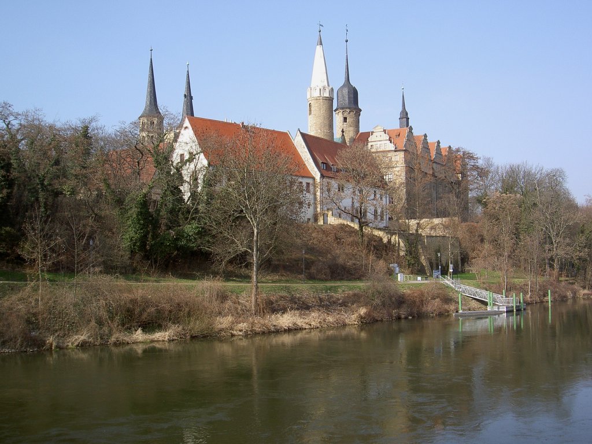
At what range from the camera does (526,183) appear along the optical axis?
65812 mm

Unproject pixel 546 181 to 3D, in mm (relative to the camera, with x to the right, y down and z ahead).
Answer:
(27177, -4430, 66375)

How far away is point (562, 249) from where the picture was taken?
52594 millimetres

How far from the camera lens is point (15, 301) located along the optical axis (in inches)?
926

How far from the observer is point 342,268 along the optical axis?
43.5 metres

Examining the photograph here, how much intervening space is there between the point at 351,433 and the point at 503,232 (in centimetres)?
4219

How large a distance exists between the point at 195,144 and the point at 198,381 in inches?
1050

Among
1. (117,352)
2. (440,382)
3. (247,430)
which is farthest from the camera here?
(117,352)

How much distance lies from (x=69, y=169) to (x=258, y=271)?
1331 centimetres

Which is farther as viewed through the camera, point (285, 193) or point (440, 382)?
point (285, 193)

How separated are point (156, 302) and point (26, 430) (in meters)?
12.7

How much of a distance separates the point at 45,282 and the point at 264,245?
13.5 meters

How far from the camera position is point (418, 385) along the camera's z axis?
18.2m

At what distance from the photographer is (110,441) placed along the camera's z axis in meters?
13.1

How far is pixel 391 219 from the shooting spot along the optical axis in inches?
2251

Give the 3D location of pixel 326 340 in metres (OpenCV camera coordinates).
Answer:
(1.36, 5.22, 26.84)

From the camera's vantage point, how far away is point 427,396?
16.8 meters

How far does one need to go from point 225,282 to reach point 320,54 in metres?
50.2

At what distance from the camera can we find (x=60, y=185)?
112 ft

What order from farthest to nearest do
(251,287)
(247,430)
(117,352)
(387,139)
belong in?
(387,139), (251,287), (117,352), (247,430)

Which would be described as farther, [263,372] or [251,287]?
[251,287]

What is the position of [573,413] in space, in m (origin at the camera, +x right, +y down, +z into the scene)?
(6.81, 4.71, 15.00)

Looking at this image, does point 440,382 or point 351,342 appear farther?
point 351,342
